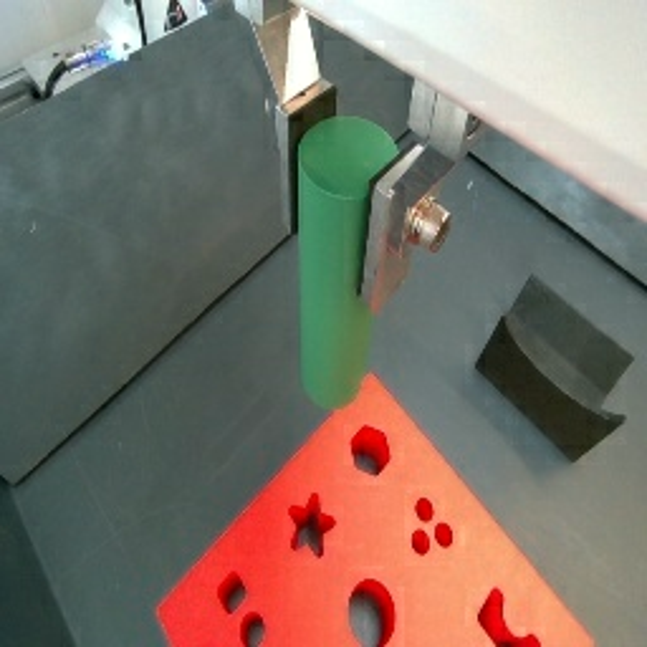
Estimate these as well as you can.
<question>Please compute the straight-line distance between the red block near <380, 544> and the spot at <82, 605>. Use cm. Number only.</question>
<answer>25</answer>
<question>Distance of the red block near <380, 544> from the lens? Use cm. Number only.</question>
<answer>31</answer>
<question>Find the depth of the spot at <82, 605>. Use cm. Number only.</question>
<answer>33</answer>
<question>How far is the green round peg near <334, 266> from me, looking through this camera? Use cm. Number only.</question>
<answer>14</answer>
<question>Depth-wise, which is further back, the spot at <582, 418> or the spot at <337, 251>?</question>
<answer>spot at <582, 418></answer>
<question>What distance separates the spot at <499, 453> from the camera? Use cm. Number only.</question>
<answer>40</answer>
